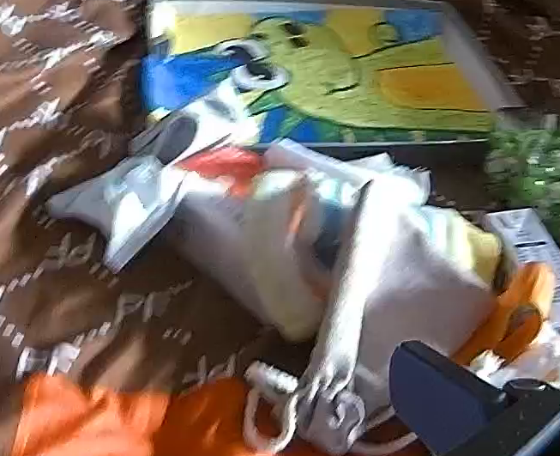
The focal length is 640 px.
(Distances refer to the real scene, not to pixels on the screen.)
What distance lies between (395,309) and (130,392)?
6.15 inches

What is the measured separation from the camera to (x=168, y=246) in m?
0.434

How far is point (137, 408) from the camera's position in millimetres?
325

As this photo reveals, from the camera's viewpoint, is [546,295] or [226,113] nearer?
[546,295]

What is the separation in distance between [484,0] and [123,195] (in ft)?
1.856

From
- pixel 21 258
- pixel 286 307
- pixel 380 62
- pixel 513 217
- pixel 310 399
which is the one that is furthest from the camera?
pixel 380 62

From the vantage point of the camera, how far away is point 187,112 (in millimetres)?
432

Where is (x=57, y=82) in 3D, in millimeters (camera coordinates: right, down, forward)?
(-194, -128, 531)

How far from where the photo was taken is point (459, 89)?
0.678m

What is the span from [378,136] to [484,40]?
26.3cm

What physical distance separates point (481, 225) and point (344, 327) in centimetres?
22.6

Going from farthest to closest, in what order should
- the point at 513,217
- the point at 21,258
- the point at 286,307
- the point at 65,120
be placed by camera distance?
the point at 65,120
the point at 513,217
the point at 21,258
the point at 286,307

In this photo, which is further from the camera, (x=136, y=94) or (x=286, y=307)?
(x=136, y=94)

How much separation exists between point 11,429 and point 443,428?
0.224 m

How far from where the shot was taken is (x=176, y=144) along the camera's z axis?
0.441 meters

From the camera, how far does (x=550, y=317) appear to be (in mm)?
382

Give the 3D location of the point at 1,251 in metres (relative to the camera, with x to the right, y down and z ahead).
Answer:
(-0.179, 0.017, 0.388)

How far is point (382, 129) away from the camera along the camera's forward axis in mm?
609

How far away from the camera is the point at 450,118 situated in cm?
63.7

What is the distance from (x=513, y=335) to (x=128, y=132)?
1.112ft

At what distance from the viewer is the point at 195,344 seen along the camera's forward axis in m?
0.370

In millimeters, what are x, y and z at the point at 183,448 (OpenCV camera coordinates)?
(-46, 112, 309)
